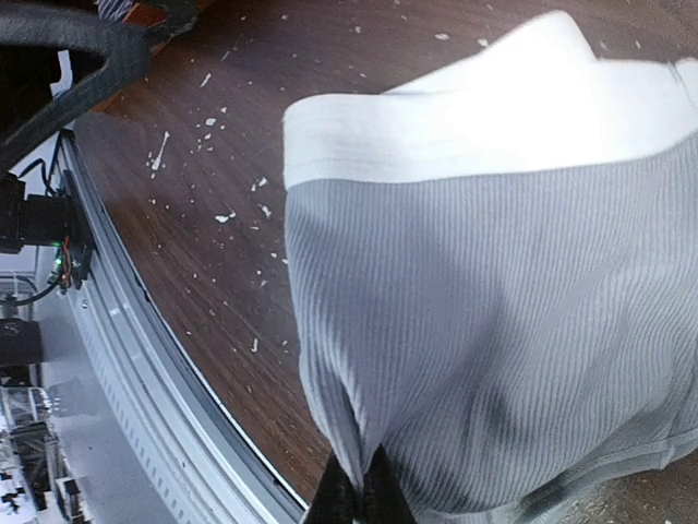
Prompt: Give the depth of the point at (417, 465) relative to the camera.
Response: Around 8.5 cm.

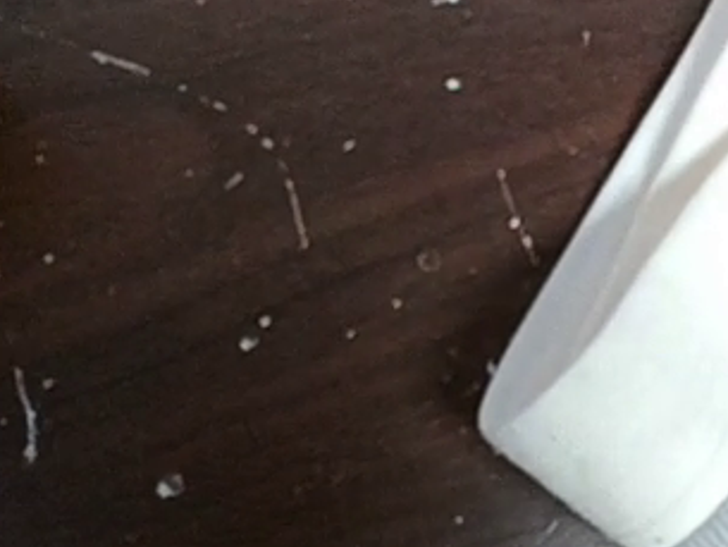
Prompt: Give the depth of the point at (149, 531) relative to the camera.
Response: Around 12.8 cm.

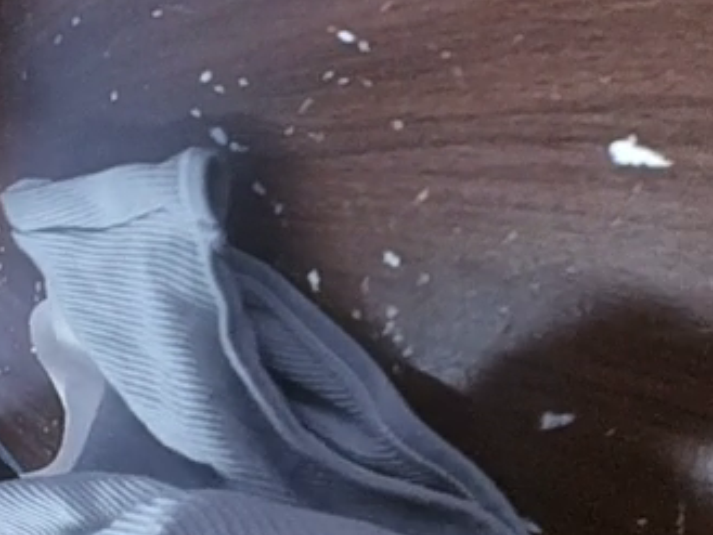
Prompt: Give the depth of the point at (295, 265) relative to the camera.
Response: Around 15.8 cm.

